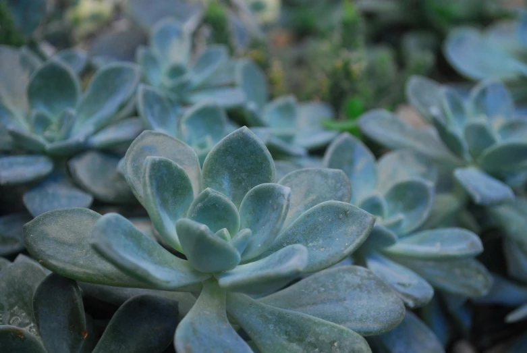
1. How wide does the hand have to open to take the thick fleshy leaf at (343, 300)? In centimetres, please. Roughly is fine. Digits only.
3
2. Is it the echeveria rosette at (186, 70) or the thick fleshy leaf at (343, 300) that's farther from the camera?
echeveria rosette
